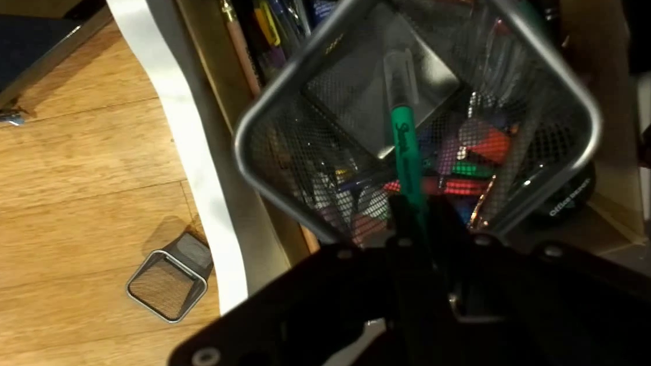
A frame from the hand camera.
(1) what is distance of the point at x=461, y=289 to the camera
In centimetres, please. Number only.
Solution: 13.0
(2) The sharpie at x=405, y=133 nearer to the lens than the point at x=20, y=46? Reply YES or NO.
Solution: YES.
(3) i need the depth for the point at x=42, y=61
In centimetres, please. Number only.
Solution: 54.4
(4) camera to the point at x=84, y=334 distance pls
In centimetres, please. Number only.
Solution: 82.2
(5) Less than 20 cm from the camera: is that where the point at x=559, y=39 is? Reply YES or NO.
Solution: NO.
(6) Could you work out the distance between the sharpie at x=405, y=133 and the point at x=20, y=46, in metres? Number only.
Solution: 0.556
